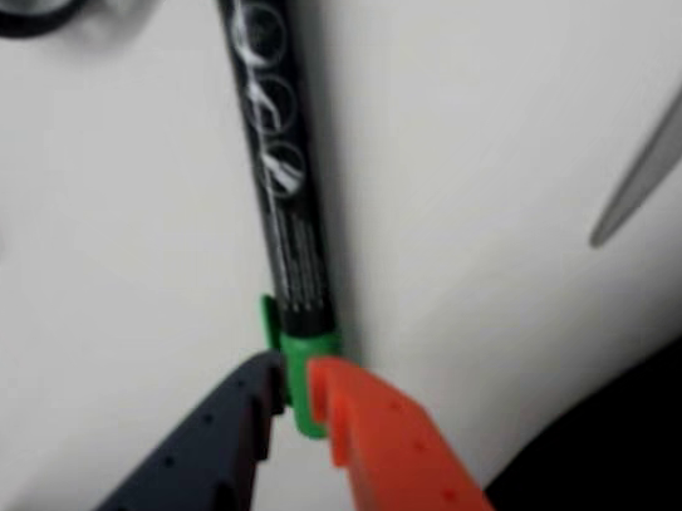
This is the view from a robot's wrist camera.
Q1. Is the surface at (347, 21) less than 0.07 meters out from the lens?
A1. No

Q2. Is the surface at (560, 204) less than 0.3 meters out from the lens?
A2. Yes

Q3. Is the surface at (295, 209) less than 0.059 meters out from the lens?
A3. No

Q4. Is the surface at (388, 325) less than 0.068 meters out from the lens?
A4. No

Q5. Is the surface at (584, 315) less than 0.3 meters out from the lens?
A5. Yes

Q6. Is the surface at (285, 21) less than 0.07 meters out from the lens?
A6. No

